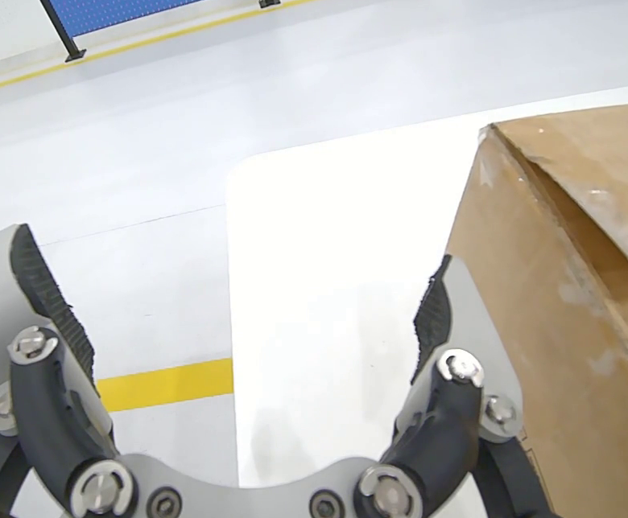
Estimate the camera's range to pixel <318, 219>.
Looks like 400 millimetres.
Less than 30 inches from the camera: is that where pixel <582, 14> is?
no
